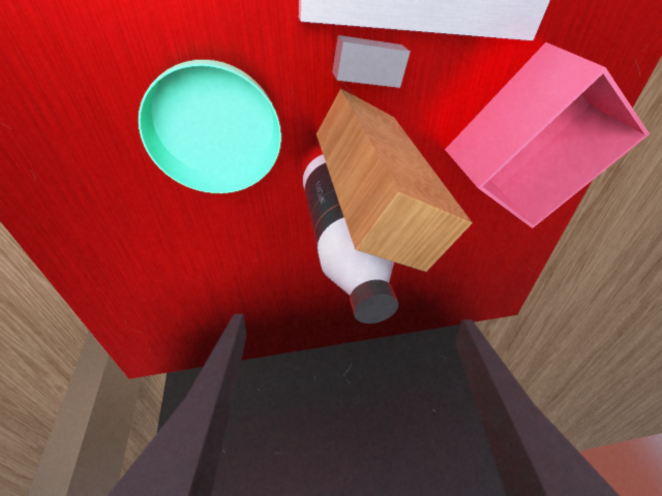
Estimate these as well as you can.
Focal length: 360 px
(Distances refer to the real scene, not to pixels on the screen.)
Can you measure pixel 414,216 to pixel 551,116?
16.3 centimetres

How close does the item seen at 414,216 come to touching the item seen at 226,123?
3.4 centimetres

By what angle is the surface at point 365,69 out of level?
0°

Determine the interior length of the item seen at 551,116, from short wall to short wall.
10.8 centimetres

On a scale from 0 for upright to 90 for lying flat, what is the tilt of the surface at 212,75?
90°

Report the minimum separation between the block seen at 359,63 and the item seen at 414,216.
1.2 centimetres

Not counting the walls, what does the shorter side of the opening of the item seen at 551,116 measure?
8.6 centimetres

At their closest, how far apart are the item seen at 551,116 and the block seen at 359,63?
9.1 centimetres

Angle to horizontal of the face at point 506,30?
0°

